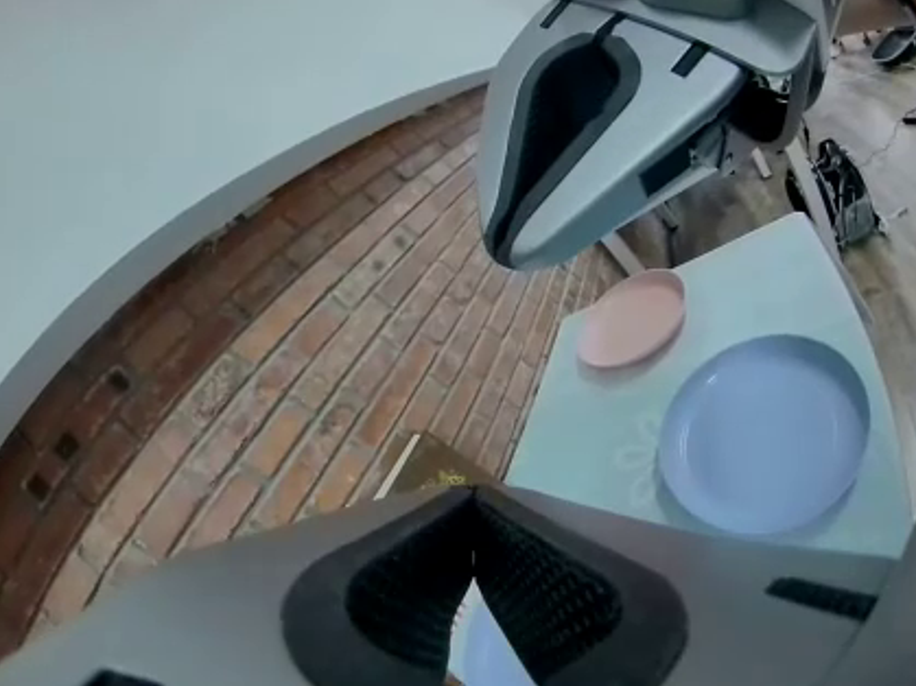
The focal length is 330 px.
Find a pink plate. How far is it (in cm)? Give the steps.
Pixel: (632, 317)
Opposite edges: (578, 348), (686, 294)
Size in pixels = √((686 - 578)² + (348 - 294)²) = 121 px
True size ≈ 25.8 cm
Depth = focal length · true size / size in pixels = 330 · 25.8 / 121 = 70.4 cm
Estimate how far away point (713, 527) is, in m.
0.30
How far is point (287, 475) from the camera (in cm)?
45.6
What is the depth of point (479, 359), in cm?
75.2
